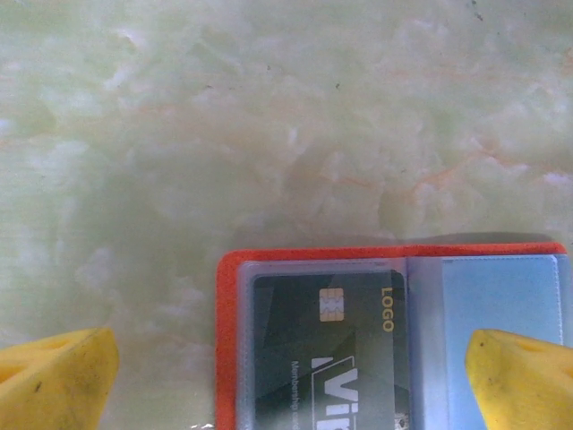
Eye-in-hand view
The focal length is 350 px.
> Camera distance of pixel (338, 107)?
141 mm
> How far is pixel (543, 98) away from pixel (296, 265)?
141 mm
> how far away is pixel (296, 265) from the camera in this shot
122 mm
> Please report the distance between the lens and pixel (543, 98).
162 mm
